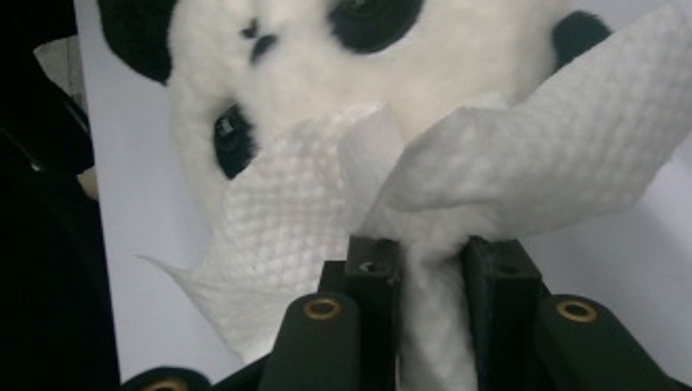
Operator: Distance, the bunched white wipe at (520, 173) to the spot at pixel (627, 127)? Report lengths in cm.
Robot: 2.1cm
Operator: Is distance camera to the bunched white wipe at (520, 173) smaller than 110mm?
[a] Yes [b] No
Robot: a
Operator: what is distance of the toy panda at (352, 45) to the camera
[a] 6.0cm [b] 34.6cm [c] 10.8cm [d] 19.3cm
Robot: c
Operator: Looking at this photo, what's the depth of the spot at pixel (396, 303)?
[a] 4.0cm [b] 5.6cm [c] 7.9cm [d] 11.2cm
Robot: c
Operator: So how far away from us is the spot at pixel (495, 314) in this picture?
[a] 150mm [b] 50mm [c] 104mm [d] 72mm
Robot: d
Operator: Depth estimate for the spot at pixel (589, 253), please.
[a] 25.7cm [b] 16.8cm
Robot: b
